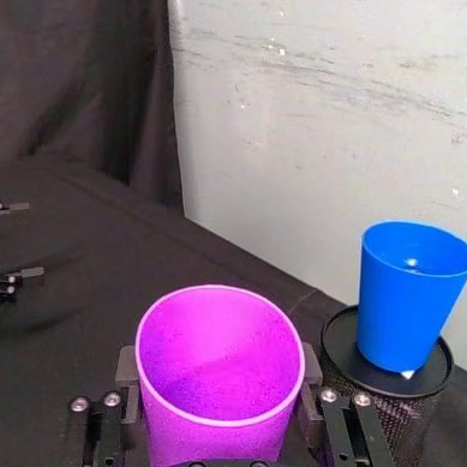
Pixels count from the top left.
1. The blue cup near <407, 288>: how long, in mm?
About 95 millimeters.
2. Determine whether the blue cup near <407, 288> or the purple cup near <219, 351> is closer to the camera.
That's the purple cup.
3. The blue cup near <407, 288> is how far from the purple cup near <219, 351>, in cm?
My estimate is 14.6 centimeters.
